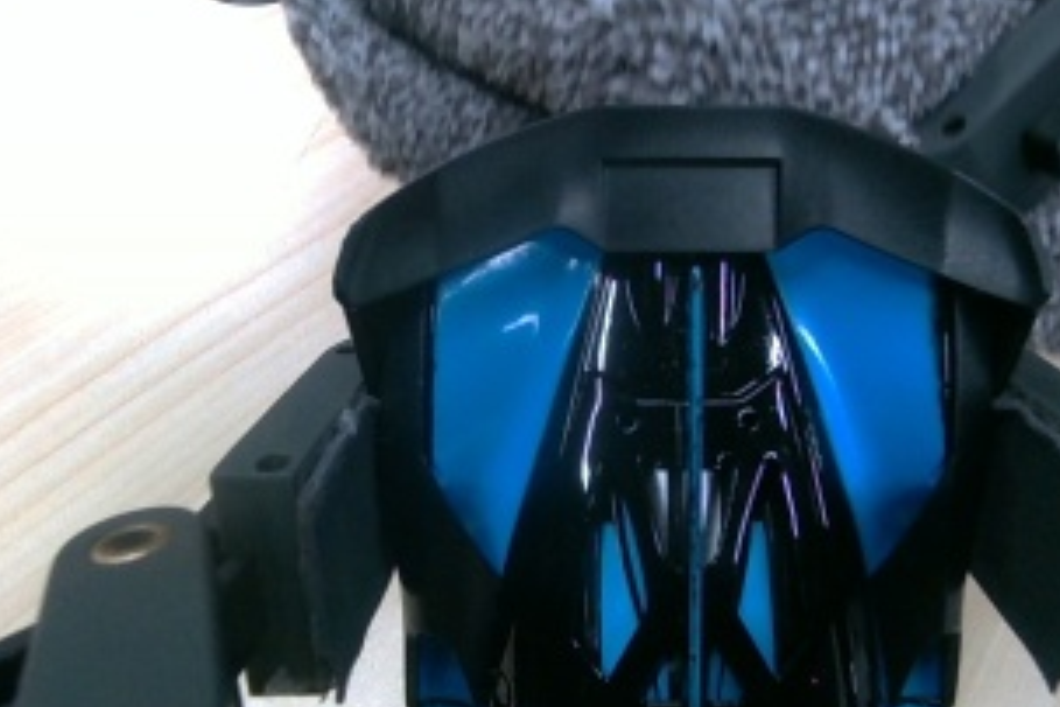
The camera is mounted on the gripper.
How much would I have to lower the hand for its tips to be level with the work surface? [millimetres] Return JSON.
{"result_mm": 109}
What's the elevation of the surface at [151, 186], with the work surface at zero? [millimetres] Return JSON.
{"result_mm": 0}
